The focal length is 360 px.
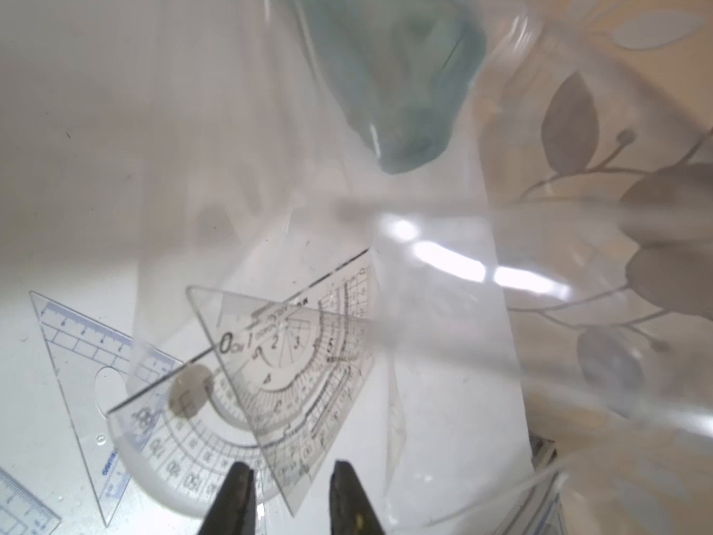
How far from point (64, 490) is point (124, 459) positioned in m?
0.028

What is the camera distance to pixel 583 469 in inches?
22.26

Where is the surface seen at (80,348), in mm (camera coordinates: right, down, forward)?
(-140, 39, 161)

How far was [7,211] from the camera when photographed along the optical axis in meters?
0.145

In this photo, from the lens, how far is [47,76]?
161mm

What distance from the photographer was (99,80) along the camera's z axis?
0.586 ft

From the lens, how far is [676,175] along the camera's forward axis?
45.0 centimetres

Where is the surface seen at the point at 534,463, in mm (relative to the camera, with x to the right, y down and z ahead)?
(230, 245, 529)

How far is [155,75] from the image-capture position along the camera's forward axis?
202 mm

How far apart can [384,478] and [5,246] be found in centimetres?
30.9

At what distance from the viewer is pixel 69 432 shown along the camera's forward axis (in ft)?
0.507

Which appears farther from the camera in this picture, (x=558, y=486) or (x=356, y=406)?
(x=558, y=486)

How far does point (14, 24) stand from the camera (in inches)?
6.02

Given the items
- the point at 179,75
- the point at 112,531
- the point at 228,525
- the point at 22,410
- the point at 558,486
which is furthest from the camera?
the point at 558,486

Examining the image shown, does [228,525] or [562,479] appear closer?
[228,525]

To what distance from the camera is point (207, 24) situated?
22.9cm

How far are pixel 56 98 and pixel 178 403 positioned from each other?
16.7cm

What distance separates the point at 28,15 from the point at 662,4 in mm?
552

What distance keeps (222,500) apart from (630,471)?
0.621 metres

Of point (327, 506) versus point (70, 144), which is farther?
point (327, 506)

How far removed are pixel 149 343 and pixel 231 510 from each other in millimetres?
146

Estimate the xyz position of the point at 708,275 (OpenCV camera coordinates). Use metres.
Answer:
(0.360, 0.009, 0.450)

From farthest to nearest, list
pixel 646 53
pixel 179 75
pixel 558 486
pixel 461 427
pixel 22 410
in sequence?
pixel 558 486
pixel 646 53
pixel 461 427
pixel 179 75
pixel 22 410
